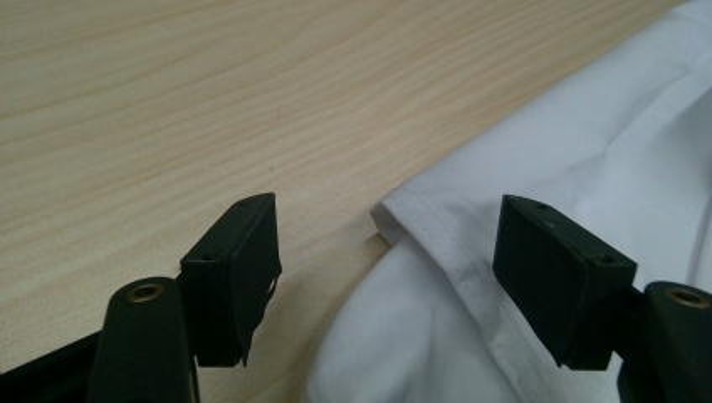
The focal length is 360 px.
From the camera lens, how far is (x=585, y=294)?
66 millimetres

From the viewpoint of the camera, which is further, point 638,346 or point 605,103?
point 605,103

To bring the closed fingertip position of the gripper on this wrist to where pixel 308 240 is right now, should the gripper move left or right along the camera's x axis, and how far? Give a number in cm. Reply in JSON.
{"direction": "left", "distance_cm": 2.6}

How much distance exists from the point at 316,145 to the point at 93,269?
0.085 metres

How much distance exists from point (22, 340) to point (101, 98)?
0.310 ft

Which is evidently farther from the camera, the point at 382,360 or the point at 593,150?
the point at 593,150

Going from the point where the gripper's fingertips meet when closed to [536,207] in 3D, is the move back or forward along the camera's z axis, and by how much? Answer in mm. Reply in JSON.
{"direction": "back", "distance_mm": 24}

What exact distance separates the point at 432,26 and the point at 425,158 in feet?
0.308

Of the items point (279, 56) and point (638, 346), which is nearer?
point (638, 346)

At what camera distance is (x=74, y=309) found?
0.342 feet

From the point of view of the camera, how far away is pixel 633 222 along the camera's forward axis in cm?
11.4

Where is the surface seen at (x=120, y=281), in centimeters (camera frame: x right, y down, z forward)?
(-7.1, 2.4, 10.9)

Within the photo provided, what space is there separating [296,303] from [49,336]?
6.8cm

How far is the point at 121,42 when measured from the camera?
0.546 feet

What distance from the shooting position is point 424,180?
106 millimetres

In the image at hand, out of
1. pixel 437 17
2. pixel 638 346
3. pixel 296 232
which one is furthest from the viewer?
pixel 437 17

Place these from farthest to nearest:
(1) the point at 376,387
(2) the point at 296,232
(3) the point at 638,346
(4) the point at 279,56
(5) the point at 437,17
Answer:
(5) the point at 437,17 > (4) the point at 279,56 > (2) the point at 296,232 > (1) the point at 376,387 > (3) the point at 638,346

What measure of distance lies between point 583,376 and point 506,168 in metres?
0.061

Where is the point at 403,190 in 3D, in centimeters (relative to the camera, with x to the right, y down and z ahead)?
(1.4, -0.3, 10.2)

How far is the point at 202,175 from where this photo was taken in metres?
0.132

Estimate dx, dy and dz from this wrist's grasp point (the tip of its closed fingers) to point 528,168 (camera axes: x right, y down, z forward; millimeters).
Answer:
(46, -17, 7)

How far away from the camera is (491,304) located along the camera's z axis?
9.2 cm

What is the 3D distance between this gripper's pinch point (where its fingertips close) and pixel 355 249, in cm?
1.7

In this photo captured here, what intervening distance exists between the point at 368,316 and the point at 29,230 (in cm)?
11.2

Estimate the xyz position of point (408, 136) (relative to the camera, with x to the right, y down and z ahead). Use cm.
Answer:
(2.3, -2.7, 15.1)

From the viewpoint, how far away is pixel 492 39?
19.5cm

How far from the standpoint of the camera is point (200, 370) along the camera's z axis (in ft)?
0.324
